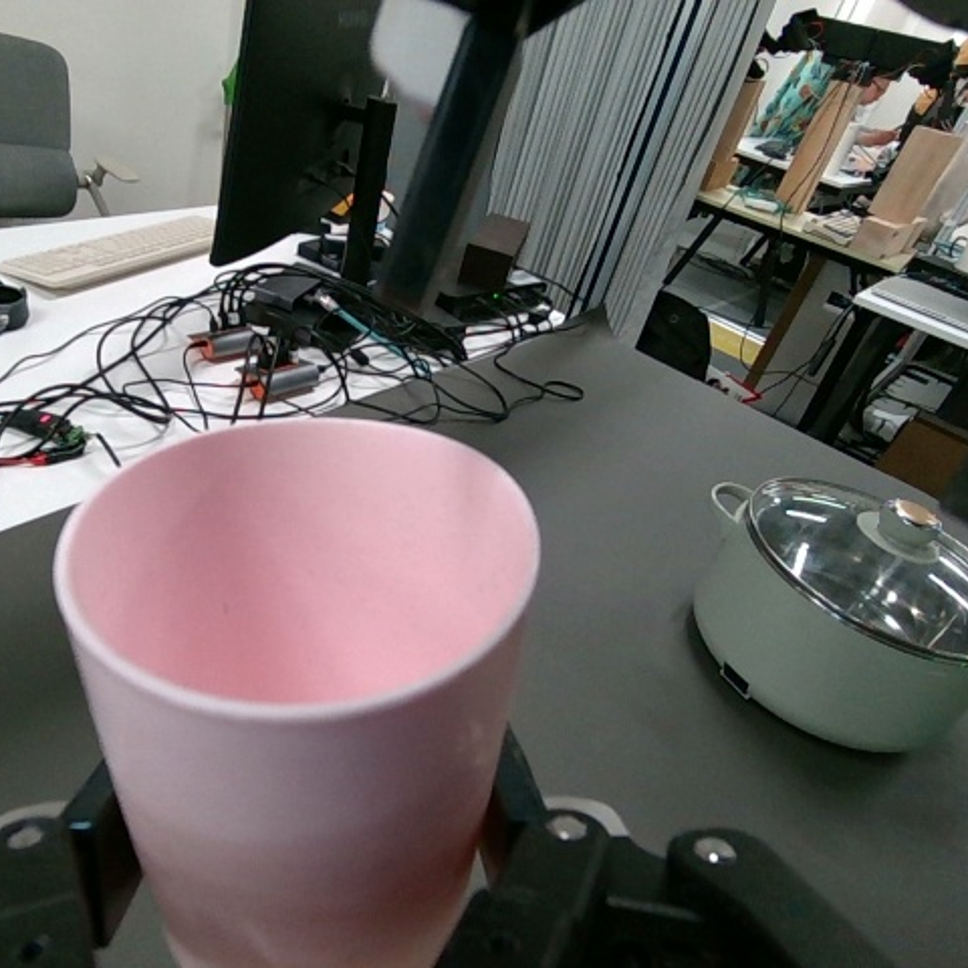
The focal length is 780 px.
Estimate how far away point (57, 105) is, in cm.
199.3
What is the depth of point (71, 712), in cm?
57.4
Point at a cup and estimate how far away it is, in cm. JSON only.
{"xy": [293, 595], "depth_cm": 14.9}
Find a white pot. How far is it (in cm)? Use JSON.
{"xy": [850, 616], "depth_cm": 62.1}
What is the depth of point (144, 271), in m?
1.24
